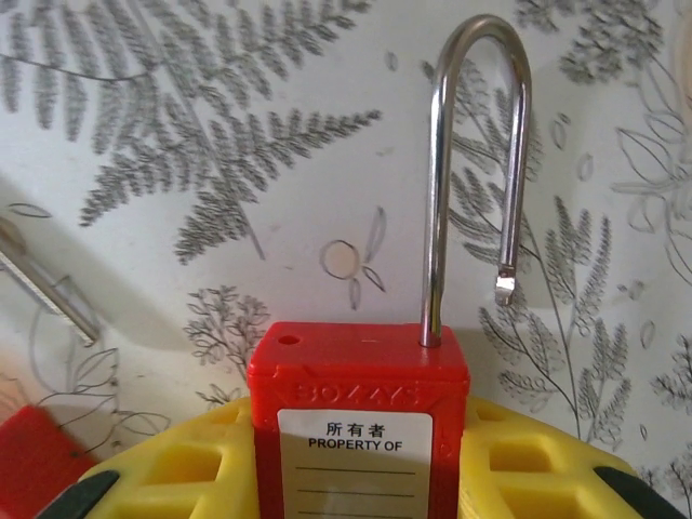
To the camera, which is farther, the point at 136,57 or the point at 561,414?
the point at 561,414

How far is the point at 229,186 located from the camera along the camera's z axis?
0.08 m

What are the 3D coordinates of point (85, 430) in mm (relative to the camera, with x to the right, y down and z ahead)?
(-58, 38, 91)

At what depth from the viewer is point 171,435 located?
7.5 cm

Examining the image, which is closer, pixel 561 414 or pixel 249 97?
pixel 249 97

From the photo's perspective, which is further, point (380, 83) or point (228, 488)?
point (380, 83)

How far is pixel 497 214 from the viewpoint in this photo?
0.09m

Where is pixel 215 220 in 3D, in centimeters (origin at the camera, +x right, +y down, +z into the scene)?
(-2.7, -0.8, 8.5)

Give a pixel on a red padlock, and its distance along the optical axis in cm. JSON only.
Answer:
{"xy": [357, 373], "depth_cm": 7.0}

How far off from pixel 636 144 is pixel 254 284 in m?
0.09

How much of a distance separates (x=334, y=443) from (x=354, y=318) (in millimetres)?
28

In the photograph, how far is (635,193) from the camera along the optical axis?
0.10m

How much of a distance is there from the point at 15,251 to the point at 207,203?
3.8cm

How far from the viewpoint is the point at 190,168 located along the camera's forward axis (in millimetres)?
82

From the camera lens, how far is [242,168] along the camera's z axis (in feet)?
0.27

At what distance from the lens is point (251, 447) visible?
72 mm

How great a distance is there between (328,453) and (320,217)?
0.147 ft

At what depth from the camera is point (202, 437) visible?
74 mm
